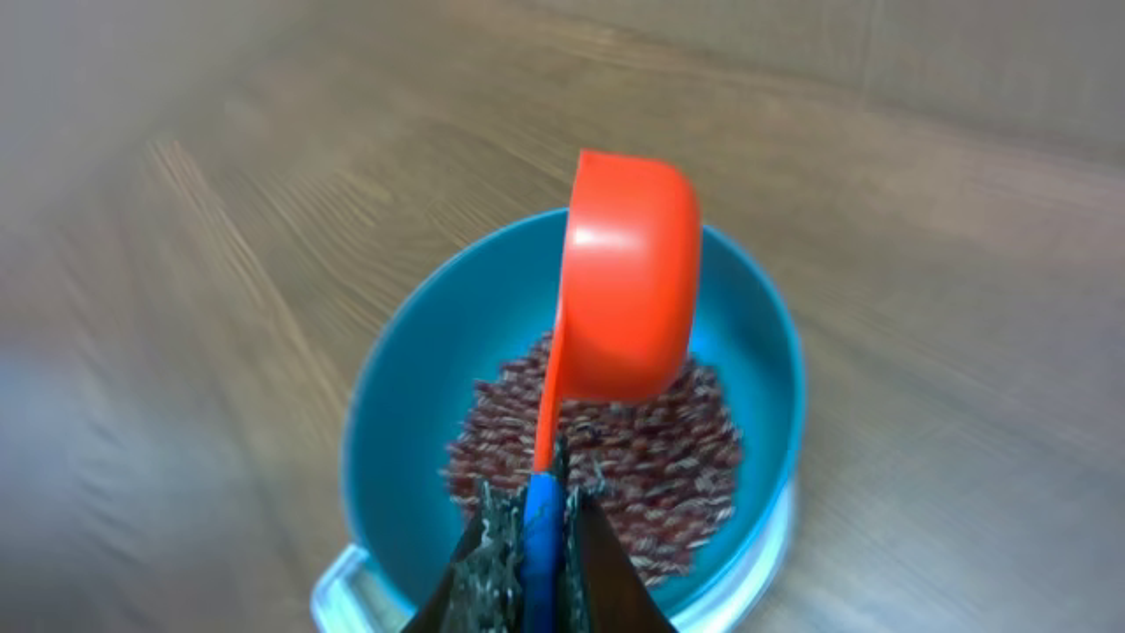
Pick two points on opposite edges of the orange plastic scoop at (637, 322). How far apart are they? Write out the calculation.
Physical size ≈ 3.0 cm
Edges: (557, 310), (690, 330)
Apparent size = √((690 − 557)² + (330 − 310)²) = 134 px
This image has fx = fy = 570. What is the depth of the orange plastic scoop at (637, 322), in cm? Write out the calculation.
Distance = focal length × physical size ÷ apparent size = 570 × 3.0 ÷ 134 = 12.8 cm
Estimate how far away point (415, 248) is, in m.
0.434
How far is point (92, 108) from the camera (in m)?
0.702
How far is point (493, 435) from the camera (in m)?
0.253
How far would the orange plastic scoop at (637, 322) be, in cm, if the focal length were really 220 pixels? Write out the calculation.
Distance = focal length × physical size ÷ apparent size = 220 × 3.0 ÷ 134 = 4.9 cm
